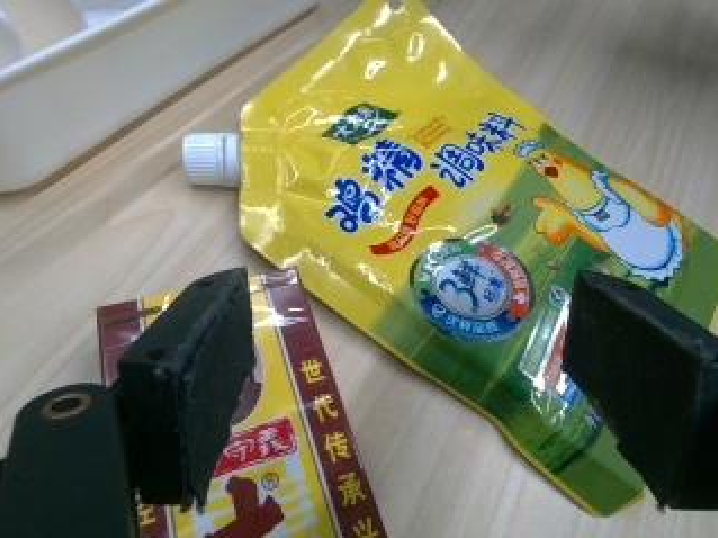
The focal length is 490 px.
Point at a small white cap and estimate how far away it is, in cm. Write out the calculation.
Location: (210, 149)
Edges: (183, 159), (237, 159)
Size in the image = 237 - 183 = 54 px
Actual size ≈ 2.0 cm
Distance = focal length × actual size / size in the image = 490 × 2.0 / 54 = 18.1 cm
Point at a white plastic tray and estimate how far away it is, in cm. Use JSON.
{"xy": [23, 75], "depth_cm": 14.9}
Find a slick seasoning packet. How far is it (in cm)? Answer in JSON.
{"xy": [289, 489], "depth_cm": 12.0}
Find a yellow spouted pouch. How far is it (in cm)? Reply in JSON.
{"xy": [437, 210], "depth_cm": 18.7}
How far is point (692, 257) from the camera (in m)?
0.192
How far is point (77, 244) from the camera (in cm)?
17.5
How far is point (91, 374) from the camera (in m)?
0.151
